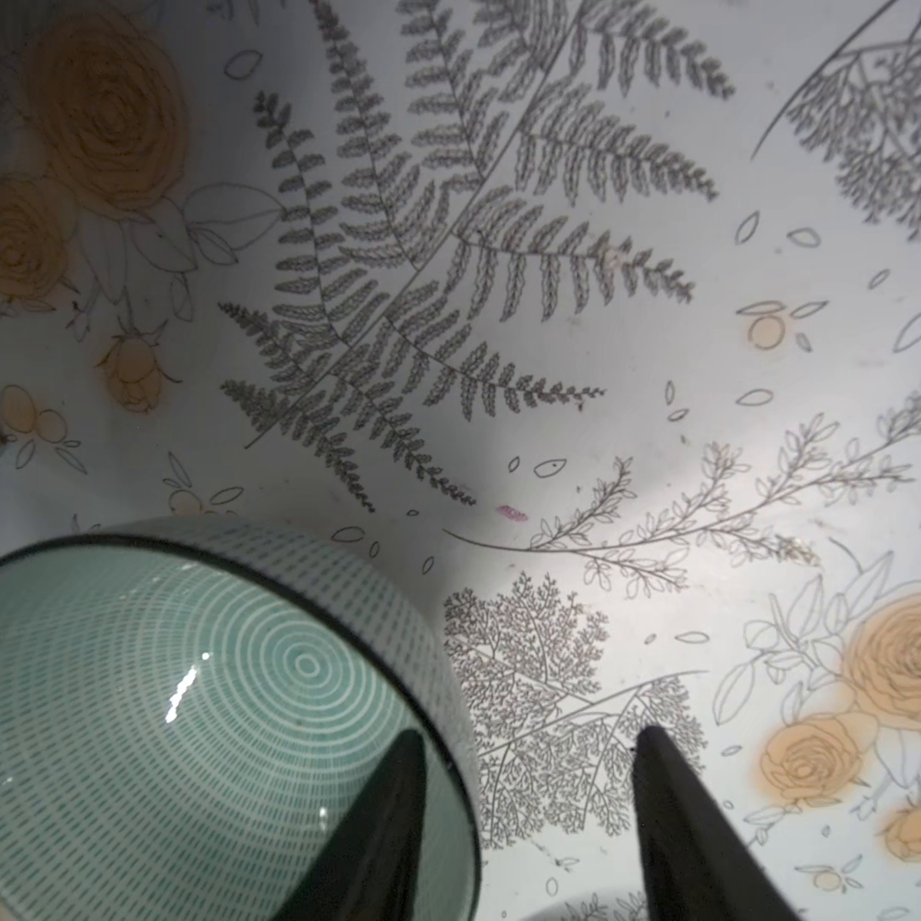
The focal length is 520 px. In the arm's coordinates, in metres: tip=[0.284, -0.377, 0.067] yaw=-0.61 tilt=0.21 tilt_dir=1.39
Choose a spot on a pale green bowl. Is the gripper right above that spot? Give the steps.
Pale green bowl: pixel (193, 701)
Where the gripper would land: (540, 596)
Offset right in the picture ≈ -0.097 m
Offset up in the picture ≈ -0.026 m
Picture right, in the arm's axes = (cos(yaw), sin(yaw)) = (cos(-0.61), sin(-0.61)) = (0.820, -0.573)
Picture up, in the arm's axes = (-sin(yaw), cos(yaw)) = (0.573, 0.820)
Move = offset right × picture right + offset up × picture up = -0.097 × (0.820, -0.573) + (-0.026) × (0.573, 0.820) = (-0.094, 0.034) m
New position = tip + move = (0.284, -0.377) + (-0.094, 0.034) = (0.190, -0.343) m
Distance to move = √((-0.094)² + 0.034²) = 0.100 m
Lined up (within 0.02 m)? 0.100 ≥ 0.02, so no
